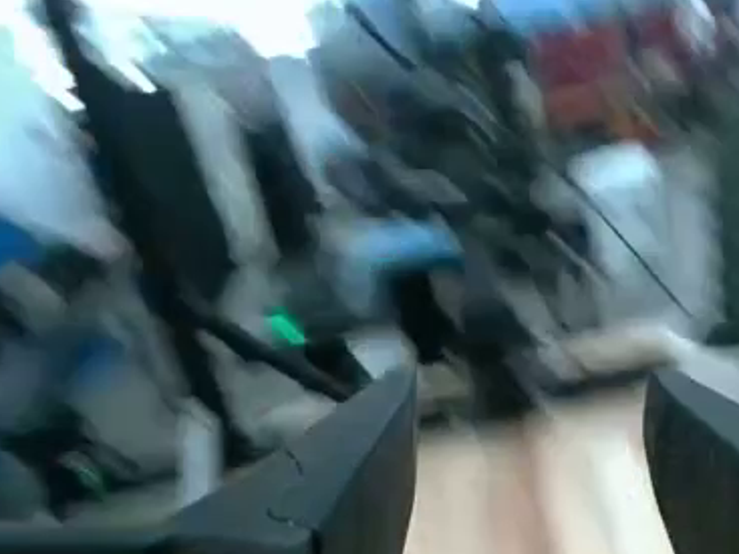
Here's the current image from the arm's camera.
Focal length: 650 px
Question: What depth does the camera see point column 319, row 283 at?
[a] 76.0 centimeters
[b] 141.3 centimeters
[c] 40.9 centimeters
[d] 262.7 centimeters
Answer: [b] 141.3 centimeters

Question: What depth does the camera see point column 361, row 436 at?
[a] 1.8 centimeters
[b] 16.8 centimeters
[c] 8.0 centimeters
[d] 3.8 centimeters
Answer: [c] 8.0 centimeters

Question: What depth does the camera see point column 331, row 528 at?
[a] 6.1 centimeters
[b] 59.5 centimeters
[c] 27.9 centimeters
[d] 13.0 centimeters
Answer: [a] 6.1 centimeters

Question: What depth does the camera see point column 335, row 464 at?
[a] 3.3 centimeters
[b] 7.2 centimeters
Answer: [b] 7.2 centimeters

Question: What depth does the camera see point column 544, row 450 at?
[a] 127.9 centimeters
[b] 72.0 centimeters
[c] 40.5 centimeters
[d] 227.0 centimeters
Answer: [b] 72.0 centimeters

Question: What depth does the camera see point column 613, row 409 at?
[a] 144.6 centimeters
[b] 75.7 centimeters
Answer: [b] 75.7 centimeters

